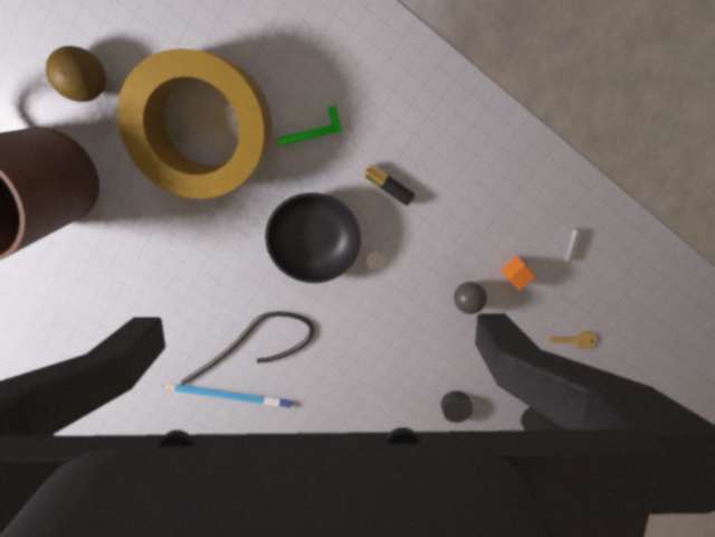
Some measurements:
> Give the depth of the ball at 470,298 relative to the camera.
45.5 cm
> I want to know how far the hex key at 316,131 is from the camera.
41.6 cm
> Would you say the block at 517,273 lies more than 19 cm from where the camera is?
yes
